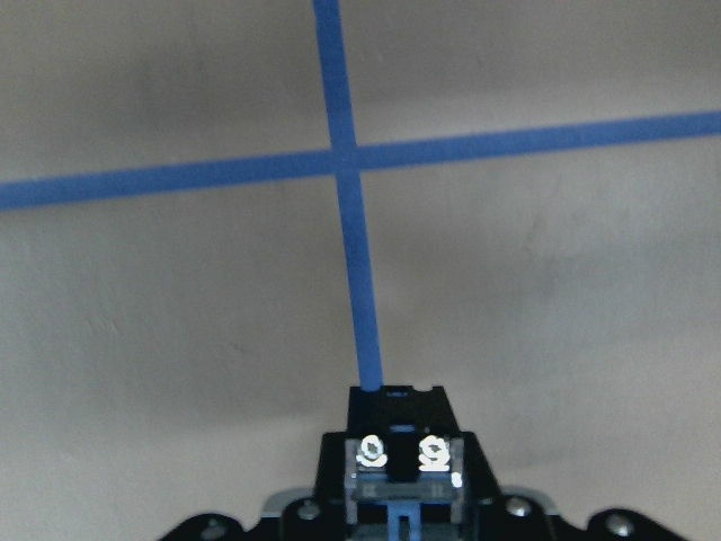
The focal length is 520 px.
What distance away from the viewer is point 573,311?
0.222m

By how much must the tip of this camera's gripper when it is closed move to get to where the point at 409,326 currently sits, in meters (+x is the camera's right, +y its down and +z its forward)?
(0.006, -0.035, 0.056)

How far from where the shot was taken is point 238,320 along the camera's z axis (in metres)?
0.209

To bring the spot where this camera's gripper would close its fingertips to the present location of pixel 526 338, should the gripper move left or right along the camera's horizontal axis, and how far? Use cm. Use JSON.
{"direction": "right", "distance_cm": 5.7}

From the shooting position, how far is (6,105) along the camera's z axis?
18.9cm

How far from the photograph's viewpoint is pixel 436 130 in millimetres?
205

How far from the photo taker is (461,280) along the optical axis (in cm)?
21.5

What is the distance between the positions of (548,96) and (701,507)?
203 mm

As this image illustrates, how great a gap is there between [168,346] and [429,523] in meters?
0.128

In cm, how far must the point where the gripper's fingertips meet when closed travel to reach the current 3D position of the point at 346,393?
6.1

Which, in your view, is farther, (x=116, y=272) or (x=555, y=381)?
(x=555, y=381)

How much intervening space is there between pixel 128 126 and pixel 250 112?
0.149ft

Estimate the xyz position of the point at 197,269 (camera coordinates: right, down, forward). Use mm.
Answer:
(-66, 0, 204)

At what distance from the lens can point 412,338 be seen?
21.7 cm

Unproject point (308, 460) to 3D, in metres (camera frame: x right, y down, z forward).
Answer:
(-0.024, 0.081, 0.220)

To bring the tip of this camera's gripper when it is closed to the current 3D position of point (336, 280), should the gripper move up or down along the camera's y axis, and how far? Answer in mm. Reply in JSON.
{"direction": "up", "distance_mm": 54}

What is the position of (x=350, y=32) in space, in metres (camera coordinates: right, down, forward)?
(-0.005, -0.090, 0.197)

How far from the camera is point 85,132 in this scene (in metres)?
0.193

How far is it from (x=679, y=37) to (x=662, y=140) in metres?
0.041

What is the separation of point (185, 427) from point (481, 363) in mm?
126

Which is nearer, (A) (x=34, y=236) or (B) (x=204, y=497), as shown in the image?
(A) (x=34, y=236)

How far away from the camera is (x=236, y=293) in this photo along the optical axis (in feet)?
0.680

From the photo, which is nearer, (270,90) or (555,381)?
(270,90)

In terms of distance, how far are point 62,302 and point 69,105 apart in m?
0.074

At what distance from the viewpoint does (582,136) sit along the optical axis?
0.211 m
